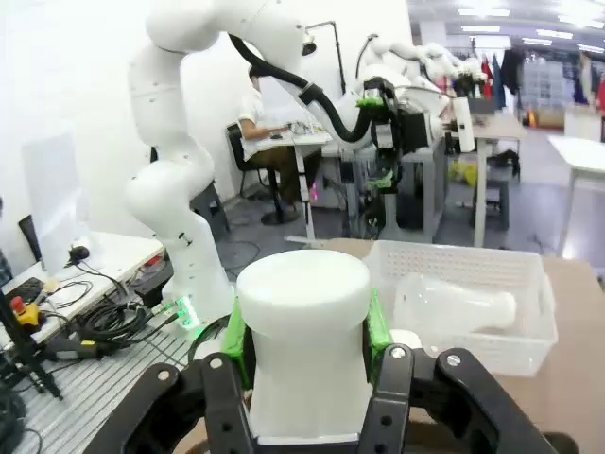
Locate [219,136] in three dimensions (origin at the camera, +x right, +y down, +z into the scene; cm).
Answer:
(-88.4, -105.2, 344.3)

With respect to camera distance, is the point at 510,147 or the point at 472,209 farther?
the point at 510,147

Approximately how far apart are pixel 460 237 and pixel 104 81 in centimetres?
295.7

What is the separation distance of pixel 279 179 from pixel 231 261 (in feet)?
2.720

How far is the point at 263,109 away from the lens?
2331 millimetres

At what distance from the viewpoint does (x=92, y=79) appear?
1.964 meters

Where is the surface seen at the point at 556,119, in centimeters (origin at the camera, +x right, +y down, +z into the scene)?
(440.2, -203.1, 455.8)

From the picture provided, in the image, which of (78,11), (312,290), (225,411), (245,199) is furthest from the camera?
(245,199)

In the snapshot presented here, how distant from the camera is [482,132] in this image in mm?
1745

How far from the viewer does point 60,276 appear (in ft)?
3.079

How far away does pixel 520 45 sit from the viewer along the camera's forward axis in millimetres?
4334

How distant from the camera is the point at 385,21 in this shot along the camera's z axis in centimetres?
312.5

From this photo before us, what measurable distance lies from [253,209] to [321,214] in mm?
766

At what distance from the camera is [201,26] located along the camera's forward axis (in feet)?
1.606

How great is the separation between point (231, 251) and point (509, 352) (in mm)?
2488

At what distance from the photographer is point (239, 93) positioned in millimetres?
3594

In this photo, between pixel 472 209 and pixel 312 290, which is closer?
pixel 312 290

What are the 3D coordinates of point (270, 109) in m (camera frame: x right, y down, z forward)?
(-0.220, -0.856, 2.196)

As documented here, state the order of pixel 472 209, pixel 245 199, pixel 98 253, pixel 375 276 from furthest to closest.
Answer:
pixel 245 199 > pixel 472 209 > pixel 98 253 > pixel 375 276

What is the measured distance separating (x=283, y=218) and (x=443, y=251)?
2585mm

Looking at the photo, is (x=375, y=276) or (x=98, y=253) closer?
(x=375, y=276)

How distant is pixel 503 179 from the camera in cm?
233.2

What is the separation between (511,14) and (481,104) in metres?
3.627
